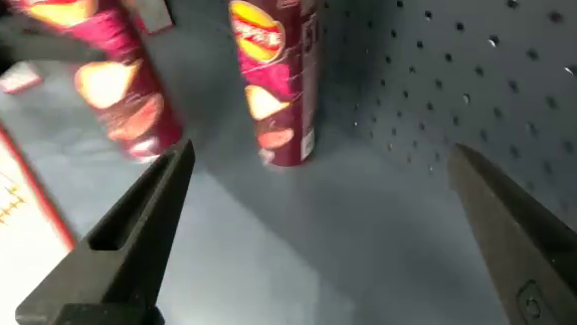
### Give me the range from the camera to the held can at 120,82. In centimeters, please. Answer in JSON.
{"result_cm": 23.6}

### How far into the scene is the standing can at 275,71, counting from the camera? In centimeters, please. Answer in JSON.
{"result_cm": 26.9}

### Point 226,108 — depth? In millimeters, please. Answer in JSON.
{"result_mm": 442}

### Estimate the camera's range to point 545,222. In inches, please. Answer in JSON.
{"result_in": 3.2}

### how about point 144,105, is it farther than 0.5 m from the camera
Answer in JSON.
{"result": false}

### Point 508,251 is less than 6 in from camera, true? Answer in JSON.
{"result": true}

